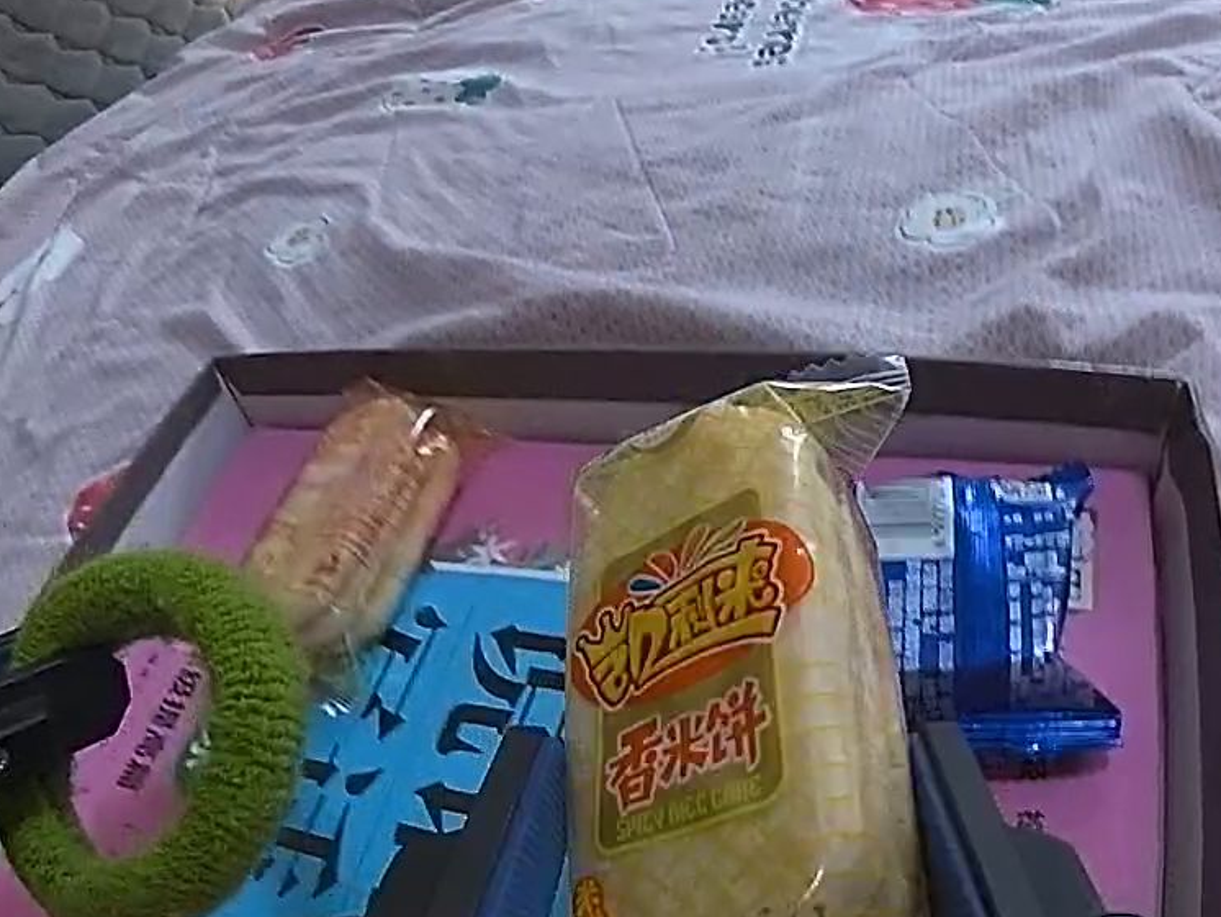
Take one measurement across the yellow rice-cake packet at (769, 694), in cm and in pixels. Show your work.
True size ~ 4.1 cm
Opposite edges: (564, 691), (900, 697)
Apparent size = sqrt((900 - 564)**2 + (697 - 691)**2) = 336 px
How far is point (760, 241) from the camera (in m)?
0.340
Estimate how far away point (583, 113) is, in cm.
43.7
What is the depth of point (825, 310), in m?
0.309
